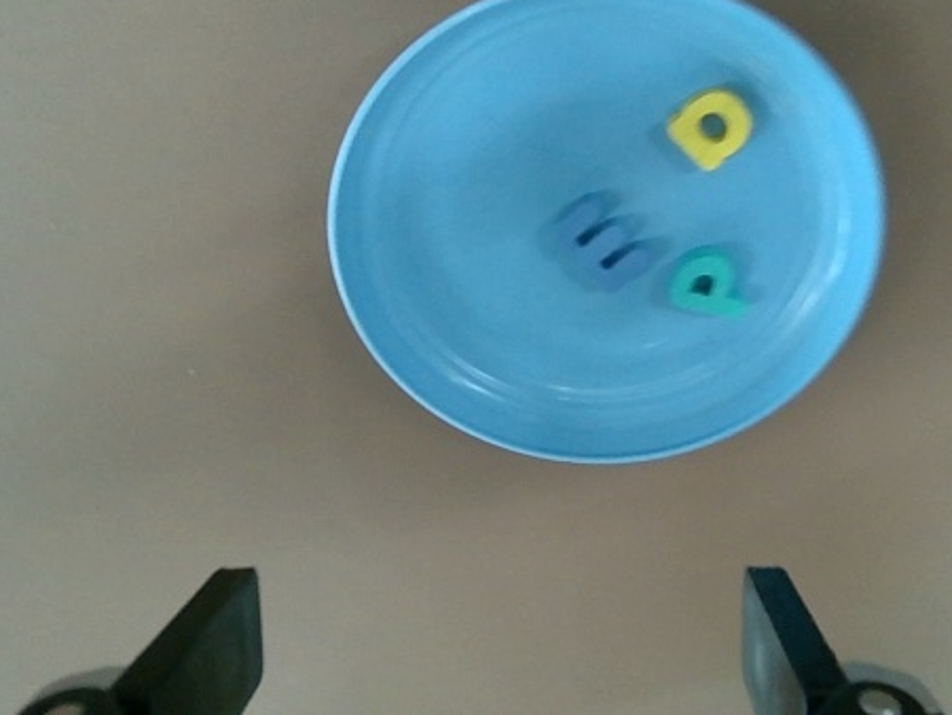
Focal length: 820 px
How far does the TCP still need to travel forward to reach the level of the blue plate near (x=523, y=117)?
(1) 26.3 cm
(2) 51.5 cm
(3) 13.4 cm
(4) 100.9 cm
3

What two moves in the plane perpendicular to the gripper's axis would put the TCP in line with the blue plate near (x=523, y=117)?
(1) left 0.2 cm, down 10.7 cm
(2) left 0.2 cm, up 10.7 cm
2

